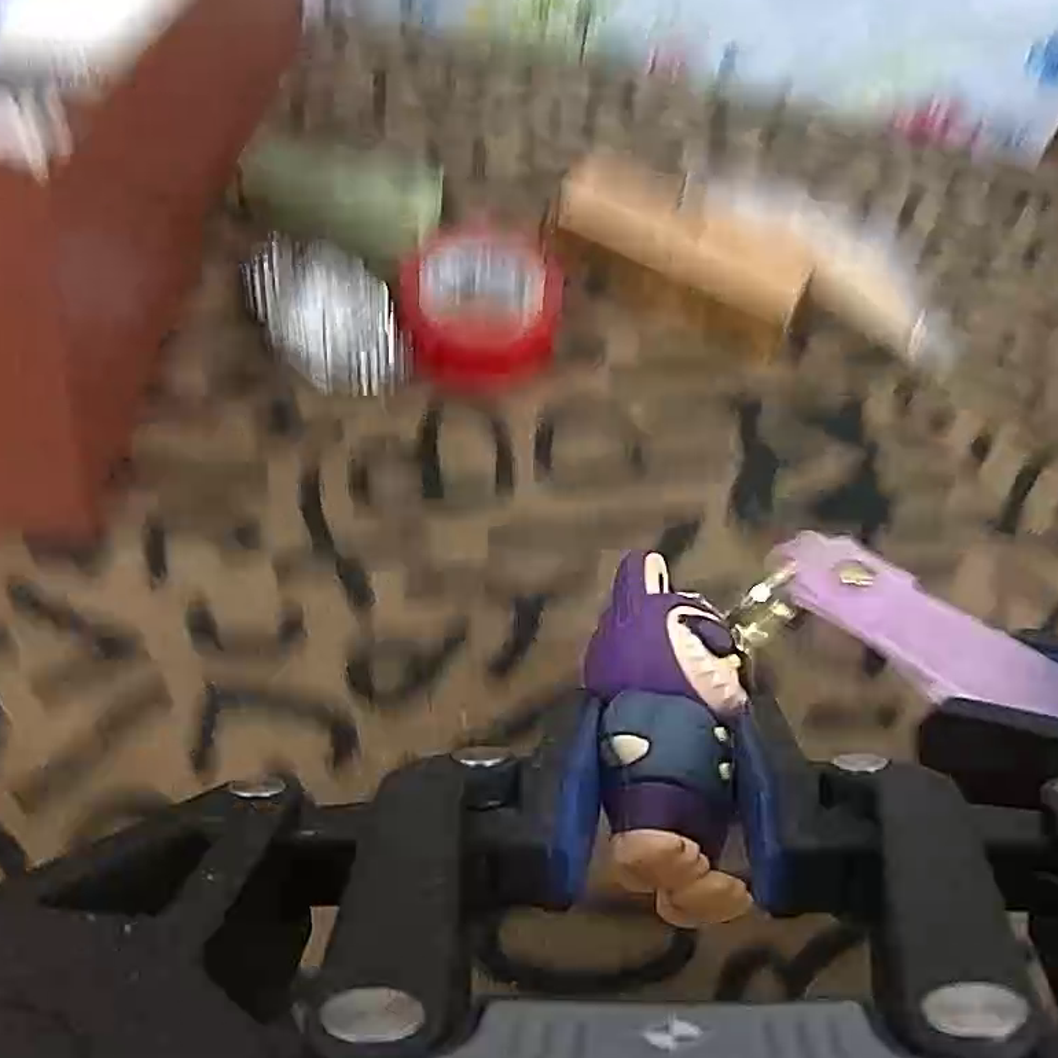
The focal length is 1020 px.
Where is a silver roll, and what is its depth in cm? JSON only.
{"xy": [323, 309], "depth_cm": 26.8}
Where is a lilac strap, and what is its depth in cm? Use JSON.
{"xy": [941, 646], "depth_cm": 17.1}
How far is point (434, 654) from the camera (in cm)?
21.7
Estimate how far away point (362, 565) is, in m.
0.228
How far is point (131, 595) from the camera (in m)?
0.203
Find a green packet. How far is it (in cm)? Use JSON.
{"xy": [344, 186], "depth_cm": 28.7}
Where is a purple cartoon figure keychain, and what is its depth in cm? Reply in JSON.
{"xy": [667, 735], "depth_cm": 13.1}
